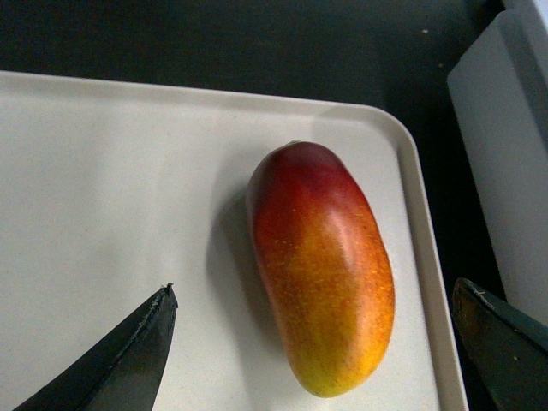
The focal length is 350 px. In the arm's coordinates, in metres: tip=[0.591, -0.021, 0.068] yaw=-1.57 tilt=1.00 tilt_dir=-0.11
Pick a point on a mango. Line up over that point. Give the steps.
Mango: at (322, 265)
Going straight down, the gripper lands at: (288, 316)
Error right in the picture ≈ 0.011 m
Error up in the picture ≈ 0.017 m
Picture right, in the arm's axes = (cos(yaw), sin(yaw)) = (cos(-1.57), sin(-1.57)) = (0.001, -1.000)
Picture up, in the arm's axes = (-sin(yaw), cos(yaw)) = (1.000, 0.001)
Move = error right × picture right + error up × picture up = 0.011 × (0.001, -1.000) + 0.017 × (1.000, 0.001) = (0.017, -0.011) m
New position = tip + move = (0.591, -0.021) + (0.017, -0.011) = (0.608, -0.032) m
Distance to move = √(0.017² + (-0.011)²) = 0.02025 m
Lined up before moving (within 0.02 m)? 0.02025 ≥ 0.02, so no
